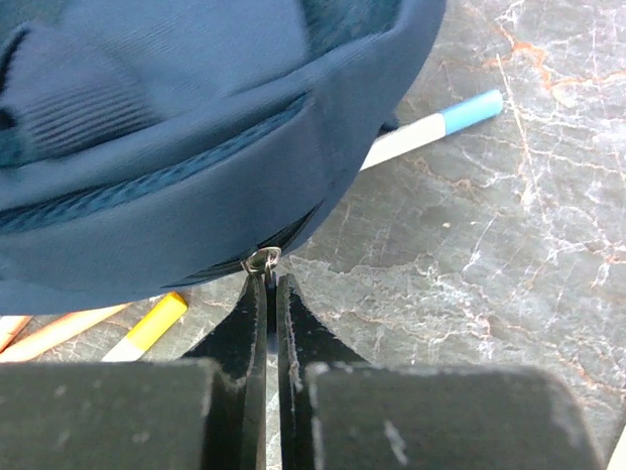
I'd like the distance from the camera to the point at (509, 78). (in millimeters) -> About 232 millimeters.
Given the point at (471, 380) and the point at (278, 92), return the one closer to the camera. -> The point at (471, 380) sits closer.
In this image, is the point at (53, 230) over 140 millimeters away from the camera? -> no
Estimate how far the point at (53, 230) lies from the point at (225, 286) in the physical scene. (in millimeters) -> They're about 129 millimeters apart.
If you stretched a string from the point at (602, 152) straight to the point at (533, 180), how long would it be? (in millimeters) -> roughly 34 millimeters
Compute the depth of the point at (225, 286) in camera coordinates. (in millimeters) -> Roughly 216 millimeters from the viewpoint.
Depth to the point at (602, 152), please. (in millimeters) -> About 218 millimeters.
